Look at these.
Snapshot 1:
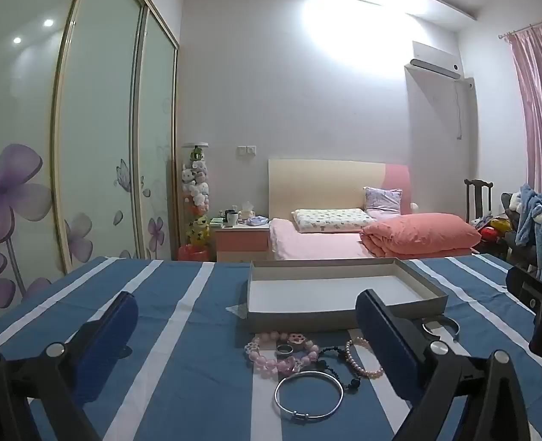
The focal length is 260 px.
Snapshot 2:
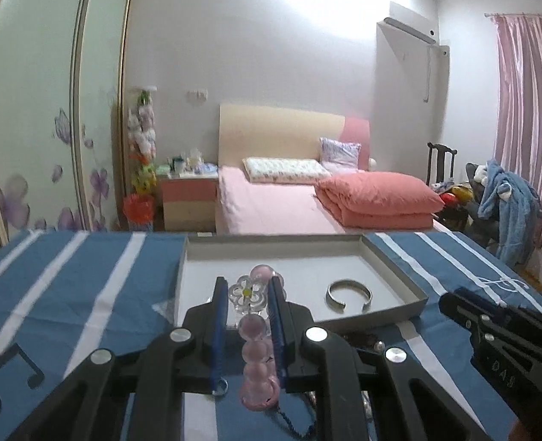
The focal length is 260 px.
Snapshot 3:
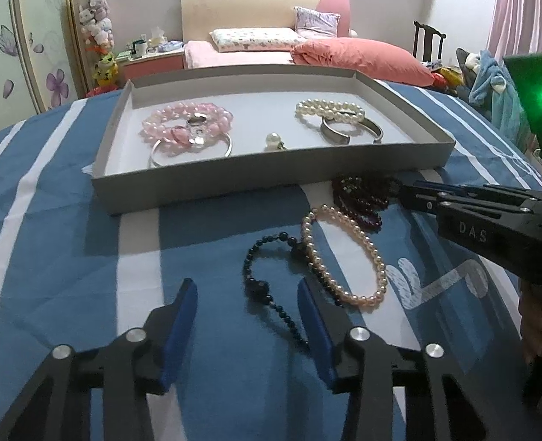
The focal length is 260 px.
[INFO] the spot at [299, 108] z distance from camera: 0.27 m
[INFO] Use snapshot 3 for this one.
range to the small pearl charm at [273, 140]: 0.21 m
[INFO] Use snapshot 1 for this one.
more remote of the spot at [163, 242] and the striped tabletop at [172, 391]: the spot at [163, 242]
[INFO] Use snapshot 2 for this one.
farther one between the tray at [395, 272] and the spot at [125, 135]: the spot at [125, 135]
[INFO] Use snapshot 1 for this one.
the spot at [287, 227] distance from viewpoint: 2.18 m
